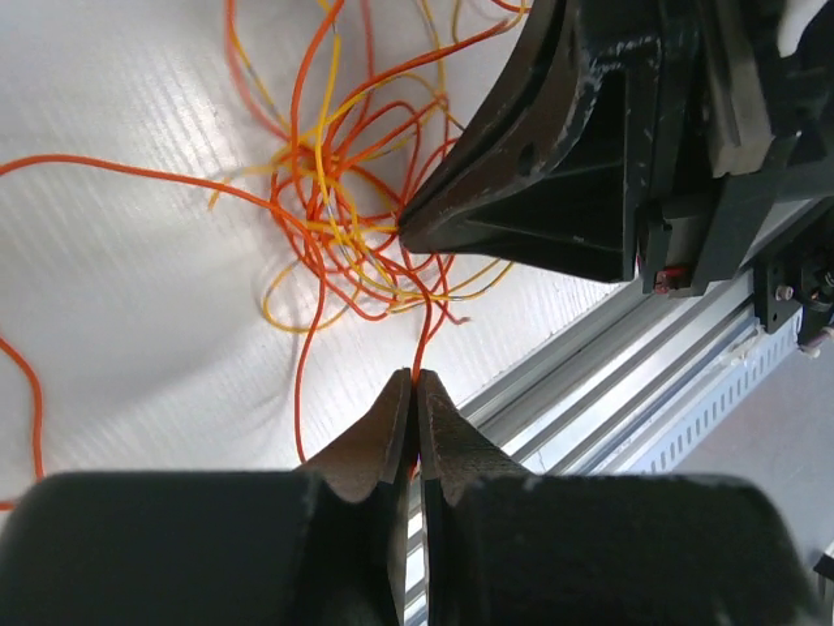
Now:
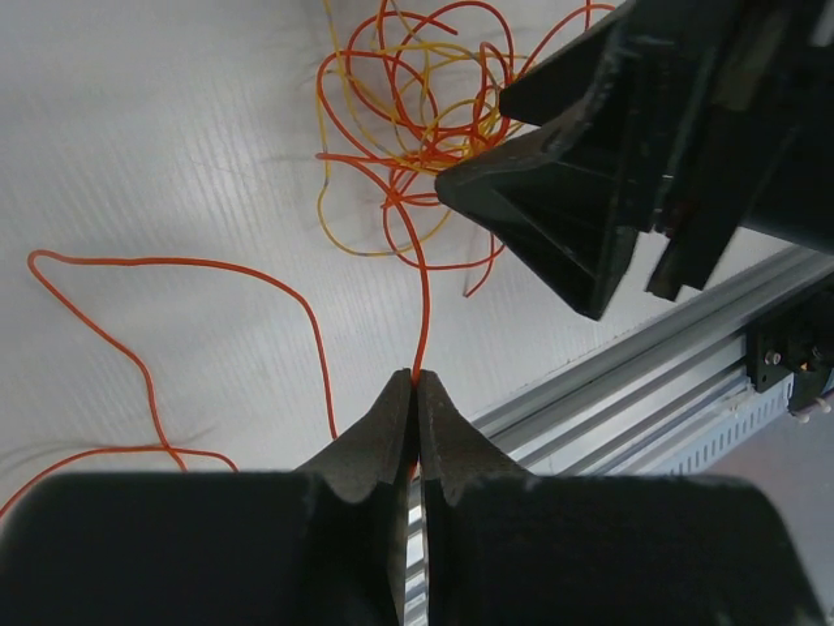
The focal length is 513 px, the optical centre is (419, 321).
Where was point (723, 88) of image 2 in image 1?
moved
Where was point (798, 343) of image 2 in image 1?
[810, 272]
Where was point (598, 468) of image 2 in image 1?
[600, 450]
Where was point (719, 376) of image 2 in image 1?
[726, 321]
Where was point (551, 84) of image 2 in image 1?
moved
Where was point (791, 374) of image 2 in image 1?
[801, 308]
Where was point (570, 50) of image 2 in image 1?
moved
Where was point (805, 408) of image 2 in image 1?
[814, 341]
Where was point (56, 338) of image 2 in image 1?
out of view
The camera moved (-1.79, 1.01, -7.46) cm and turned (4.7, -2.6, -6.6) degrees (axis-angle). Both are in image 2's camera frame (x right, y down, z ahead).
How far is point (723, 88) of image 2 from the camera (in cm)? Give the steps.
Match in image 1: it moved, so can't triangulate
Depth ≈ 9.1 cm
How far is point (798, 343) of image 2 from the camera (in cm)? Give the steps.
Match in image 1: (810, 272)
Lens distortion: small
With the camera's turn undone = (810, 272) rotated by (-4.7, 2.6, 6.6) degrees = (848, 361)
Disparity in x = 848 - 798 = 50 px
Pixels from centre = 848 - 419 = 429 px
Depth = (focal length * move right - pixels from centre * move ahead) / disparity = (513 * (-1.79) - 429 * (-7.46)) / 50 = (-918.27 - (-3200.34)) / 50 = 2282.07 / 50 = 45.6 cm
